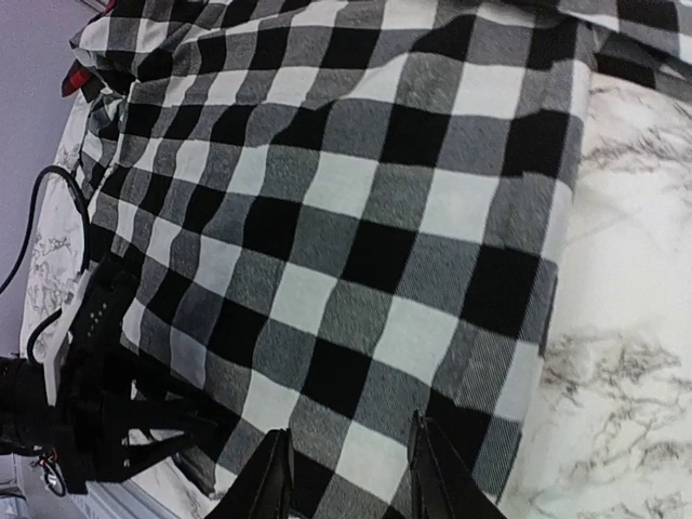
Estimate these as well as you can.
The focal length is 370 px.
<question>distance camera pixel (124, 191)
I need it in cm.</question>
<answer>Its depth is about 35.4 cm.</answer>
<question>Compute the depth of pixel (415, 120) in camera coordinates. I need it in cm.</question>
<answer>About 22.2 cm from the camera.</answer>
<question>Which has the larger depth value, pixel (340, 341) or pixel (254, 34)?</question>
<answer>Probably pixel (254, 34).</answer>
